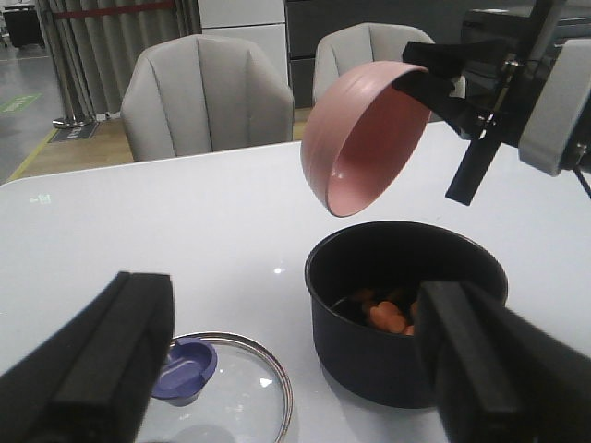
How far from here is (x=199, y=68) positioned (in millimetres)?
1360

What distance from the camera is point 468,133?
328 mm

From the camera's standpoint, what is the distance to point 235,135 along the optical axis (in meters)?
1.39

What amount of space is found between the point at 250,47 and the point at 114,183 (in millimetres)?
716

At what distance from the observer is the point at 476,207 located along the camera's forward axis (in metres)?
0.67

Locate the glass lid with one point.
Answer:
[235, 401]

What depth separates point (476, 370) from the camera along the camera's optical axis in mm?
80

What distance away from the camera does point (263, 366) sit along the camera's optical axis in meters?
0.42

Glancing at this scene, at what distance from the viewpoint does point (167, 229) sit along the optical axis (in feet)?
2.17

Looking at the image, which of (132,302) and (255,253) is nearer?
(132,302)

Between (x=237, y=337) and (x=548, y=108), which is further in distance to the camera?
(x=237, y=337)

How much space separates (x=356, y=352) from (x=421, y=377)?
0.168ft

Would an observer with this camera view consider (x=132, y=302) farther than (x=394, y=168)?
No

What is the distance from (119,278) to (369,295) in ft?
1.38

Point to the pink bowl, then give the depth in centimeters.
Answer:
[360,138], 41.2 centimeters

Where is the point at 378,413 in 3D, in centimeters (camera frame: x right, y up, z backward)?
(6.7, -17.4, -37.4)

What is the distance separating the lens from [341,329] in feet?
1.16

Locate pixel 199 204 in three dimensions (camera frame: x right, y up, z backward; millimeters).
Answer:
(-157, -6, -728)

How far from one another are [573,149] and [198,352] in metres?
0.31
